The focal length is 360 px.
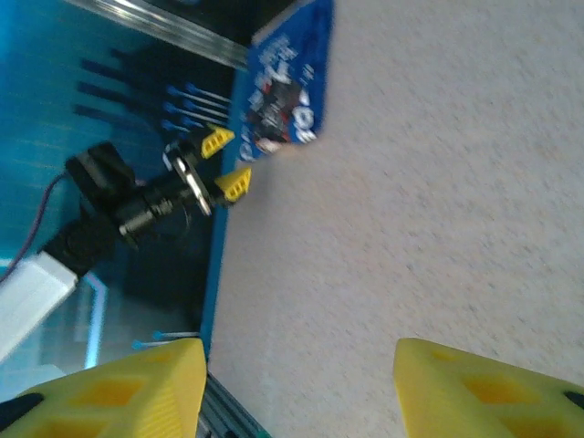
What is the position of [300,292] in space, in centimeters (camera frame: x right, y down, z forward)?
(1.0, 9.9, 50.7)

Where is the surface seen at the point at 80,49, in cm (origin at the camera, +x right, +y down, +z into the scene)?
(-39.2, -31.9, 65.1)

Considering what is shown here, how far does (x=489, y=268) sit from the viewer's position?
0.975 ft

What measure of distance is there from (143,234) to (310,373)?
28.6cm

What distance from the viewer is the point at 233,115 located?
79.9 centimetres

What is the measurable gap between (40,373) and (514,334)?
0.752 m

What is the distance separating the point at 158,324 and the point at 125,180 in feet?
1.333

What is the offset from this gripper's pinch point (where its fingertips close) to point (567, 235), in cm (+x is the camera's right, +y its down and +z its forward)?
(19.6, -2.5, 16.2)

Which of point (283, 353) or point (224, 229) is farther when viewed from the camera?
point (224, 229)

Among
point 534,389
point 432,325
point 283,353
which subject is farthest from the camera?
point 283,353

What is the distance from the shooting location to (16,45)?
601 mm

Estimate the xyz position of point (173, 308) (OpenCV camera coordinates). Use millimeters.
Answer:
(-258, 186, 769)

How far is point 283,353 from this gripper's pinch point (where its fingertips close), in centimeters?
45.7

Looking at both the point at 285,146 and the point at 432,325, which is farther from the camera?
the point at 285,146

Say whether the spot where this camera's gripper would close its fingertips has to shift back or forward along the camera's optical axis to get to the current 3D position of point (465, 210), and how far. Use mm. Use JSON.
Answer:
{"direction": "forward", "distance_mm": 228}

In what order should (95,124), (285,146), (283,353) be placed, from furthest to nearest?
1. (95,124)
2. (285,146)
3. (283,353)

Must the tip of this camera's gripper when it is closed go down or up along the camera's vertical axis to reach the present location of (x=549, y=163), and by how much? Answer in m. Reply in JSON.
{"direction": "up", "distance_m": 0.080}

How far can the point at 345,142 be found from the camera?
0.467 m

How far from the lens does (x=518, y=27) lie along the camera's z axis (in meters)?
0.301

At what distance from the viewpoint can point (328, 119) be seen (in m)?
0.505

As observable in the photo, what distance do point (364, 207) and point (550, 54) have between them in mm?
220

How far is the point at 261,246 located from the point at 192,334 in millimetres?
323

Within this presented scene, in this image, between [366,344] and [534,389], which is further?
[366,344]

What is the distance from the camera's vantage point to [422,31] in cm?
38.6

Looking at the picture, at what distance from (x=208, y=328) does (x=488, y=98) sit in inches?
26.24

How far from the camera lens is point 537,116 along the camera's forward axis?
281 millimetres

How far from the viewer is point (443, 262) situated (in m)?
0.332
